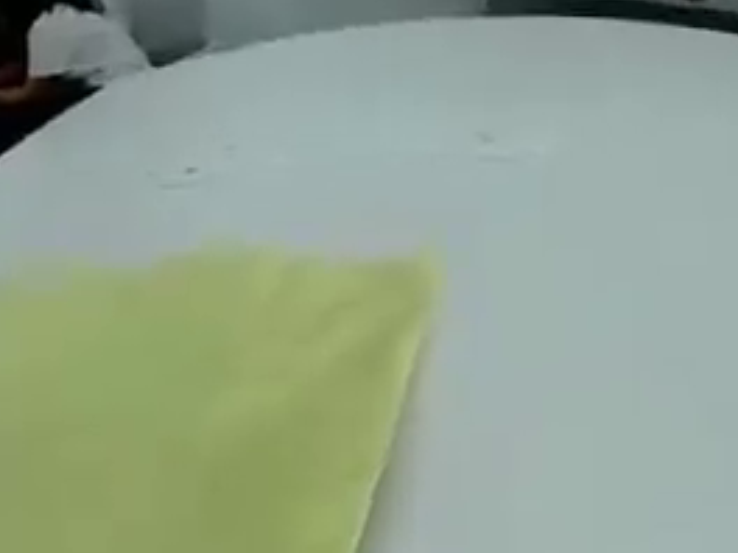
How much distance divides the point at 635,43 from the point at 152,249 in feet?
2.182

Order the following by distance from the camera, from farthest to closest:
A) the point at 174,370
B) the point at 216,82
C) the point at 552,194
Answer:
the point at 216,82, the point at 552,194, the point at 174,370

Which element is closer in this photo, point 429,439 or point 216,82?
point 429,439

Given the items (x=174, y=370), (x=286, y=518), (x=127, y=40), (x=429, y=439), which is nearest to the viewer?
(x=286, y=518)

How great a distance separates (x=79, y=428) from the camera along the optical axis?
220 mm

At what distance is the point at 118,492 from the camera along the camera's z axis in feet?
0.615

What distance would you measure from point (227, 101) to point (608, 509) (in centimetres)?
60.5

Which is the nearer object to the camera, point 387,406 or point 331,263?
point 387,406

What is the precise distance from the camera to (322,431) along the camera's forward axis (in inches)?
7.86

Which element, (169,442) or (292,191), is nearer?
(169,442)

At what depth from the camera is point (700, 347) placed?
0.215 m

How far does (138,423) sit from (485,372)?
0.454 ft

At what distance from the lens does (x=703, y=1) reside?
1.581 metres

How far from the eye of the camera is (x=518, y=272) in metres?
0.273

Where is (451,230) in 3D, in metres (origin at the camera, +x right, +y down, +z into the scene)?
(0.044, -0.025, 0.313)

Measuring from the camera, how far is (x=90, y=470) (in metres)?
0.199

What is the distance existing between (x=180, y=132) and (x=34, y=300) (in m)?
0.301

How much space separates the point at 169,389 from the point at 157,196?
0.247 m

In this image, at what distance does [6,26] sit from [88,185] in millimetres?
1788

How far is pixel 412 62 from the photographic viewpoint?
2.153ft

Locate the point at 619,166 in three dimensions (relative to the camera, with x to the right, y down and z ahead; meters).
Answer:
(0.164, -0.079, 0.361)

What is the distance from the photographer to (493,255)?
0.943 ft

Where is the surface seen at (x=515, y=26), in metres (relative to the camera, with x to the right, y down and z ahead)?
(0.224, -0.379, 0.807)
